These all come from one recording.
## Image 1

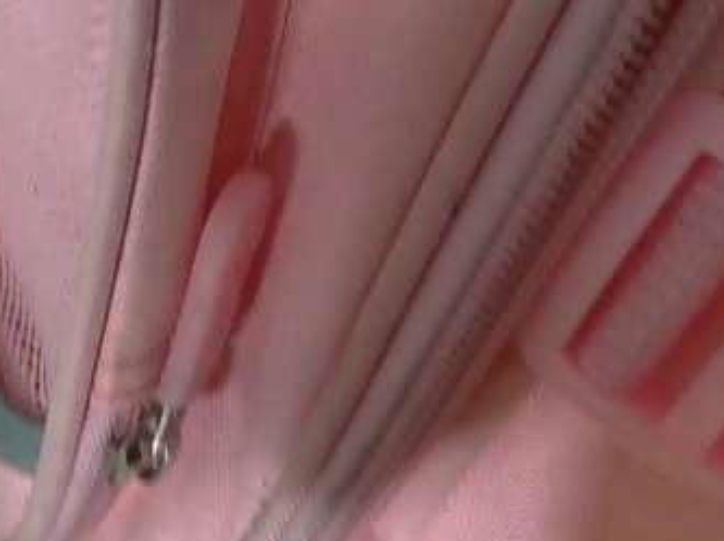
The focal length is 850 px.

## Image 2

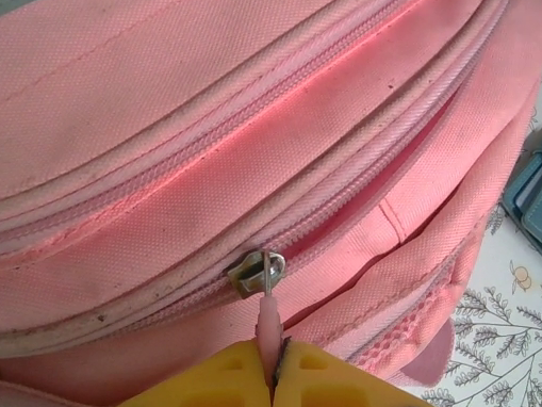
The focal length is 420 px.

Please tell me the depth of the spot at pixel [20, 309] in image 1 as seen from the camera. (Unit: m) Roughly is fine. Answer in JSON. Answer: {"estimate_m": 0.11}
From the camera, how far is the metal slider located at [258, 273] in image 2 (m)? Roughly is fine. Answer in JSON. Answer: {"estimate_m": 0.10}
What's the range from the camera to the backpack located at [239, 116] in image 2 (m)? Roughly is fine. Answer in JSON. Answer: {"estimate_m": 0.11}
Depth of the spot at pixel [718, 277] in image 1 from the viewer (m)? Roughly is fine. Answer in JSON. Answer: {"estimate_m": 0.09}
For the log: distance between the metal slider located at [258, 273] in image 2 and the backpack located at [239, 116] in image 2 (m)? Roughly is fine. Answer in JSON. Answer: {"estimate_m": 0.04}
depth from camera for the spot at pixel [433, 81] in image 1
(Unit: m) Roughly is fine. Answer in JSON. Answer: {"estimate_m": 0.09}
